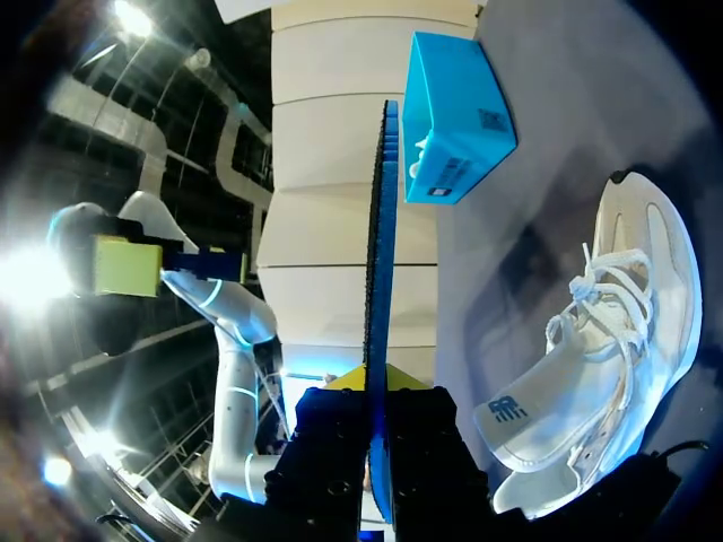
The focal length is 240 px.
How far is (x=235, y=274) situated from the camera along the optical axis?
157 millimetres

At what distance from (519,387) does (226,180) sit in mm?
6642

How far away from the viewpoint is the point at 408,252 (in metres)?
1.624

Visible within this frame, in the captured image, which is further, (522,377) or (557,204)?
(557,204)

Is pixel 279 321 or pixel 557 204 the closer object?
pixel 557 204

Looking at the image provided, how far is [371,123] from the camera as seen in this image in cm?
160.7

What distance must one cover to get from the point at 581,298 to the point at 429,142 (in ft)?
1.014

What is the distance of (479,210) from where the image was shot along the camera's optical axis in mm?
467

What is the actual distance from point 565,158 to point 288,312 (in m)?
1.933

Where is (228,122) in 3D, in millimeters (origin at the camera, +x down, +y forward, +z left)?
(-4052, 4305, 3869)

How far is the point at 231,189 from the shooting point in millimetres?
5015

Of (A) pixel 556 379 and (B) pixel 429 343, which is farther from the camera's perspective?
(B) pixel 429 343

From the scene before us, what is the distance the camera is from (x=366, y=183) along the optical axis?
184.4cm

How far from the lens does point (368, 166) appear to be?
69.87 inches

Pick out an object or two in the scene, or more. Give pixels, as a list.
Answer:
- insole (377, 259)
- shoe (588, 363)

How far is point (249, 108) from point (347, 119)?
5760mm

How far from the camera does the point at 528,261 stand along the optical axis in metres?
0.300

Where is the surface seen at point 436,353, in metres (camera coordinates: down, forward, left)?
(0.295, 0.869, -0.230)
